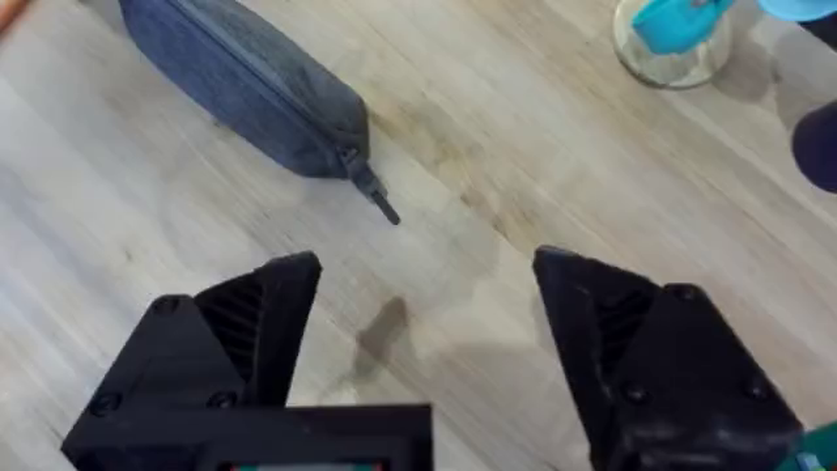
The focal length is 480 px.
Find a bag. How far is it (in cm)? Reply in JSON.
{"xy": [239, 67], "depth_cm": 31.1}
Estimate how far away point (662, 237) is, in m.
0.378
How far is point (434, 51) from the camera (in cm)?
40.9
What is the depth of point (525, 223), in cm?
38.0
